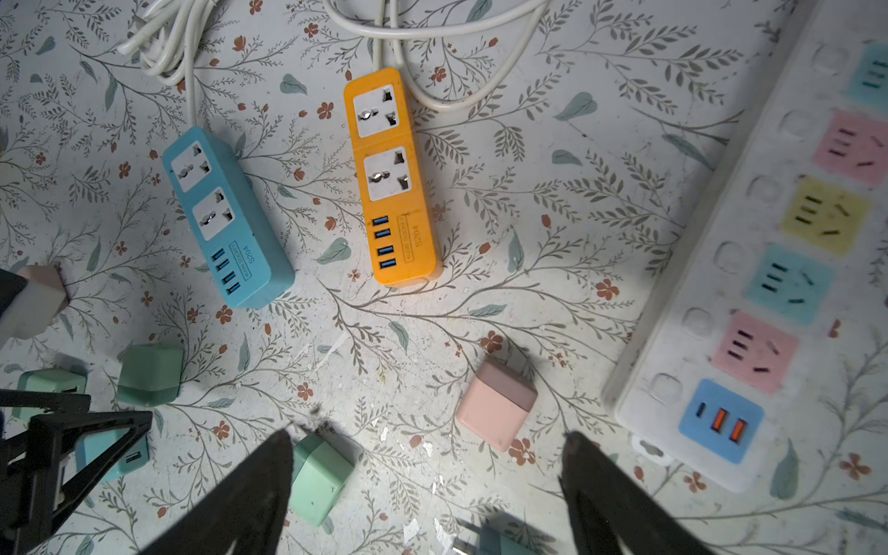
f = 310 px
Query: If the picture were reflected across its vertical centre line, is the green plug at <319, 484> then to the right or left of the pink plug at <495, 408>?
Result: right
Query: If someone pokes the left side of the green plug at <319, 484> from the camera's perspective, does it slide farther or closer with respect to the pink plug at <495, 408>?
Result: closer
Query: If the photo is revealed on screen with a downward wipe, which of the blue power strip at <225, 216> or the green plug at <319, 484> shows up first?
Result: the blue power strip
Query: Hauling the white multi-socket strip at <769, 288> over to the blue power strip at <225, 216>, which side of the white multi-socket strip at <769, 288> is the leading side, right or left?
Result: left
Query: In a depth map where nearer surfaces are rendered brighter, which of the blue power strip at <225, 216> or the white multi-socket strip at <769, 288> would appear brighter?
Result: the white multi-socket strip
Query: Suppose we store range-from-camera for the white multi-socket strip at <769, 288> and the blue power strip at <225, 216>. Which gets the minimum of the two ranges, the white multi-socket strip at <769, 288> or the blue power strip at <225, 216>?
Result: the white multi-socket strip
